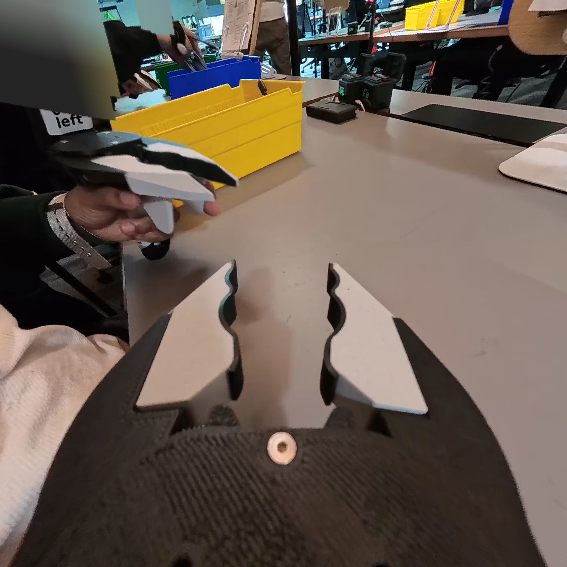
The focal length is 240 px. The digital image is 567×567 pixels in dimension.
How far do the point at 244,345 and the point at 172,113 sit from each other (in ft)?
1.636

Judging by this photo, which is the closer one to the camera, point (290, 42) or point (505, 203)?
point (505, 203)

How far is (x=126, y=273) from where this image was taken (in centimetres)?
28.9

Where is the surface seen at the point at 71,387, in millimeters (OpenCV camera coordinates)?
(-159, 78, 179)

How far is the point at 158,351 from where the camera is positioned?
0.250 ft

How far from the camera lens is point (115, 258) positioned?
1.427 m

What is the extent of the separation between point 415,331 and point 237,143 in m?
0.366

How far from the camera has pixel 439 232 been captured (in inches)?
10.24

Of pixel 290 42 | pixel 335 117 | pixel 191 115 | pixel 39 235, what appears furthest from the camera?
pixel 290 42

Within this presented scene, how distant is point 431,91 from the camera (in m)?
1.763

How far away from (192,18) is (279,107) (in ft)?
21.381

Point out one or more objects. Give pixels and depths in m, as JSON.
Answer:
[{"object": "yellow bin", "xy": [230, 128], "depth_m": 0.357}, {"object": "blue bin", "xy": [214, 76], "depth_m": 0.706}, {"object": "black mat", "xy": [481, 122], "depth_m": 0.434}]

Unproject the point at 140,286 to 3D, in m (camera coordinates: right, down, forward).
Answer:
(-0.162, 0.004, 0.270)

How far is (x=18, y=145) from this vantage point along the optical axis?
66.2cm

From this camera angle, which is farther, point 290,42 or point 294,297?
point 290,42

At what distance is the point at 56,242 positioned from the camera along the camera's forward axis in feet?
0.862

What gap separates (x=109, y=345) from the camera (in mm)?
237

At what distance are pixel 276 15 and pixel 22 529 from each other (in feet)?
8.759
